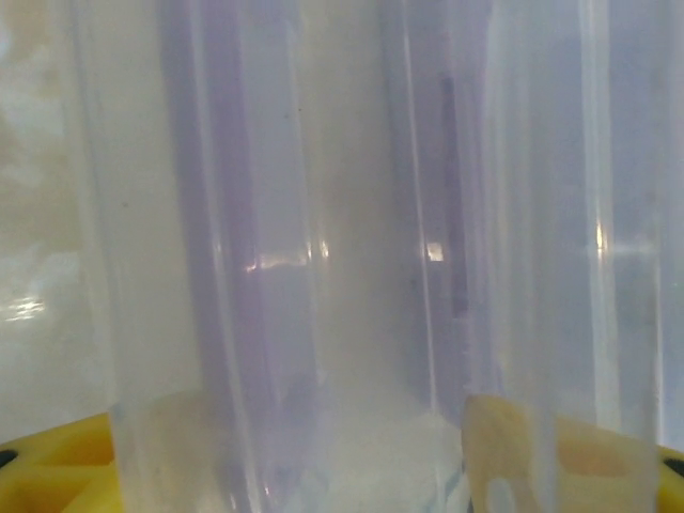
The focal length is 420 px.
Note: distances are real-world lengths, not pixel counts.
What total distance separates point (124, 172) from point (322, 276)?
105 millimetres

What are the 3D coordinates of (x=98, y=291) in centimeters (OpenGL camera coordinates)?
(-10.0, -1.3, -17.7)

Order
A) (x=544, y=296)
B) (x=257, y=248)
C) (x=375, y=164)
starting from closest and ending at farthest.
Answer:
(x=257, y=248) < (x=375, y=164) < (x=544, y=296)

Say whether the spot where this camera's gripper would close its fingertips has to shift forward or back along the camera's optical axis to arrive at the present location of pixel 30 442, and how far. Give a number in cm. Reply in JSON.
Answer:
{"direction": "back", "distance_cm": 2.7}

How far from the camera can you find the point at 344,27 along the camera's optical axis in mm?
223

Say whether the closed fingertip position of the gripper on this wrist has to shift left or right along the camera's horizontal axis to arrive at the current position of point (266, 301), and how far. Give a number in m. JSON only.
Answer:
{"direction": "left", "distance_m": 0.035}

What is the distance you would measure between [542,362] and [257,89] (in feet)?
0.831

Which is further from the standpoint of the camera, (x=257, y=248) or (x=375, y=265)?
(x=375, y=265)

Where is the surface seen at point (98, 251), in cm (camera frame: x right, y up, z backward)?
(-9.9, 0.4, -17.6)

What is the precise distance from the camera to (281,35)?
0.207 metres

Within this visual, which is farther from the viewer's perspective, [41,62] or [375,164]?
[375,164]

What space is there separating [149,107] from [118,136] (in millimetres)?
18

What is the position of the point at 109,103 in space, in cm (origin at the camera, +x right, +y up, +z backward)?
(-9.4, 6.6, -17.4)

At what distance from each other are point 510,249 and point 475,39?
5.34 inches

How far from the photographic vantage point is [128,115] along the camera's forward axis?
0.178 meters

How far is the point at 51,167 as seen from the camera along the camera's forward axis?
16.6cm

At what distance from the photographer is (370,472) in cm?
24.2

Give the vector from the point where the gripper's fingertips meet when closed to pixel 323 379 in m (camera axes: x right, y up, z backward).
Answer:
(-0.007, -0.030, -0.133)

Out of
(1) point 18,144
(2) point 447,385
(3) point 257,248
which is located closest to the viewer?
(1) point 18,144

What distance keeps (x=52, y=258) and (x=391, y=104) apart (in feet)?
0.606

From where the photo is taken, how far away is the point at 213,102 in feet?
0.633

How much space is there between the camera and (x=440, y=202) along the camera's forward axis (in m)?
0.256

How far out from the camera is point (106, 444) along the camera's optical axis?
7.2 cm

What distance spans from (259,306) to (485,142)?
0.176 metres

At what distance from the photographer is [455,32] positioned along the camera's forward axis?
0.255 metres

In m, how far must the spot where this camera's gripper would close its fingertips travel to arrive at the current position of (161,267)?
0.127

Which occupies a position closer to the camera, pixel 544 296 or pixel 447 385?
pixel 447 385
